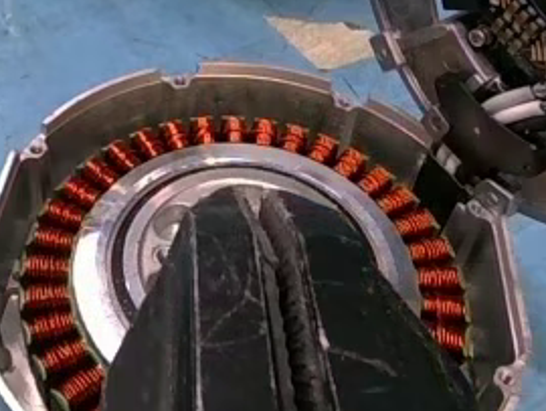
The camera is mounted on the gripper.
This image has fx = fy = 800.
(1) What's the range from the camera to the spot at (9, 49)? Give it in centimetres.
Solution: 20.9cm
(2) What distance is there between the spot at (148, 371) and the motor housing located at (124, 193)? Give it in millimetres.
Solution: 82mm
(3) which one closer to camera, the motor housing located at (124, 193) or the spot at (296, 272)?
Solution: the spot at (296, 272)
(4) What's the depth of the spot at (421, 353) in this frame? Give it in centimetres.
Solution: 7.2cm
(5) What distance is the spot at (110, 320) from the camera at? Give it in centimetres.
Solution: 13.0cm
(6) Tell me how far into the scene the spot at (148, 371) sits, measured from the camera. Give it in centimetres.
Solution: 6.9cm
